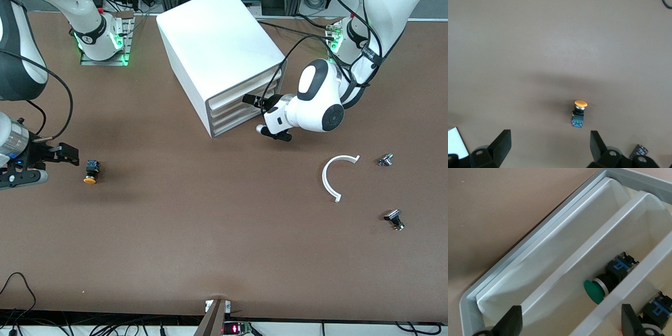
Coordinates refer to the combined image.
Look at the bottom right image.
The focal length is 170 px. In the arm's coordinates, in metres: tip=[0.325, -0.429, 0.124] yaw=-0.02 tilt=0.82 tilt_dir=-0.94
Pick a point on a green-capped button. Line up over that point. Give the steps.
Green-capped button: at (595, 290)
Spot straight below the gripper: (552, 280)
Gap right in the picture ≈ 0.046 m
Gap up in the picture ≈ -0.034 m
Picture right, in the arm's axes = (cos(yaw), sin(yaw)) = (cos(-0.02), sin(-0.02)) = (1.000, -0.020)
Picture up, in the arm's axes = (-sin(yaw), cos(yaw)) = (0.020, 1.000)
Move = gap right · picture right + gap up · picture up = 0.046 · (1.000, -0.020) + (-0.034) · (0.020, 1.000) = (0.045, -0.035) m
Target = tip + move = (0.325, -0.429) + (0.045, -0.035) = (0.370, -0.464) m
Length of the move = √(0.045² + (-0.035)²) = 0.057 m
Already lined up (within 0.02 m)? 0.057 ≥ 0.02, so no
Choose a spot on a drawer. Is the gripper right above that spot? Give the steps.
Drawer: at (653, 257)
Spot straight below the gripper: (552, 280)
Gap right in the picture ≈ 0.084 m
Gap up in the picture ≈ 0.035 m
Picture right, in the arm's axes = (cos(yaw), sin(yaw)) = (cos(-0.02), sin(-0.02)) = (1.000, -0.020)
Picture up, in the arm's axes = (-sin(yaw), cos(yaw)) = (0.020, 1.000)
Move = gap right · picture right + gap up · picture up = 0.084 · (1.000, -0.020) + 0.035 · (0.020, 1.000) = (0.085, 0.033) m
Target = tip + move = (0.325, -0.429) + (0.085, 0.033) = (0.410, -0.396) m
Length of the move = √(0.085² + 0.033²) = 0.091 m
Lined up (within 0.02 m)? 0.091 ≥ 0.02, so no
